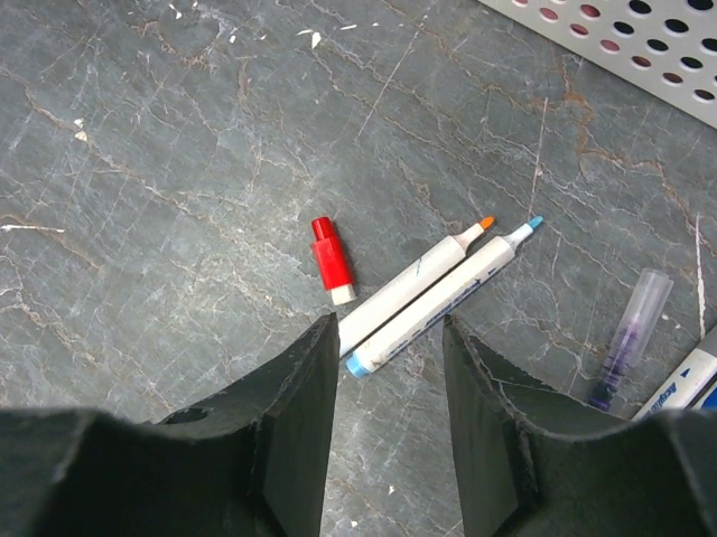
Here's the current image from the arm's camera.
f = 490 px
Is pixel (305, 171) further back in the scene than pixel (643, 434)? Yes or no?
Yes.

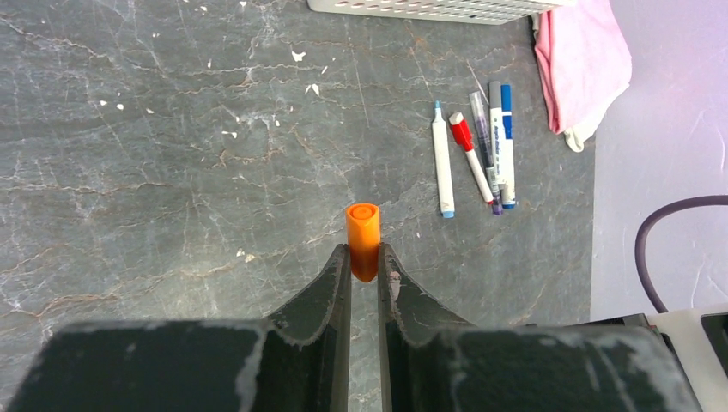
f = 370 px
Is pixel (421, 48) further back in the scene than pixel (706, 330)? Yes or no?
Yes.

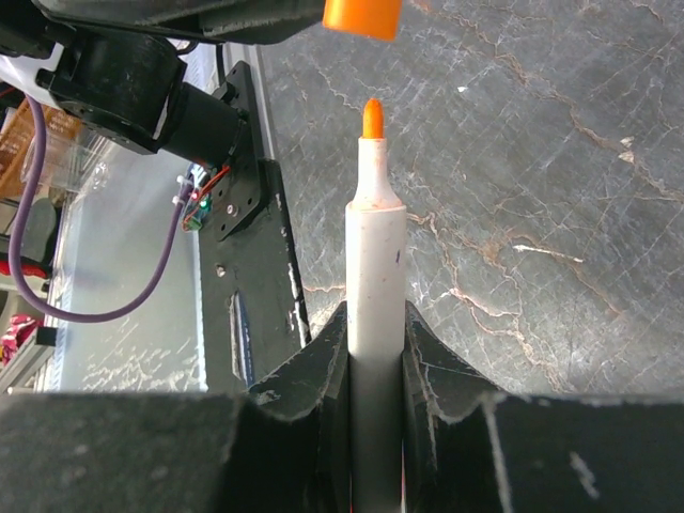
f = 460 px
Is pixel (262, 250) further back in the scene than pixel (507, 357)? Yes or no?
Yes.

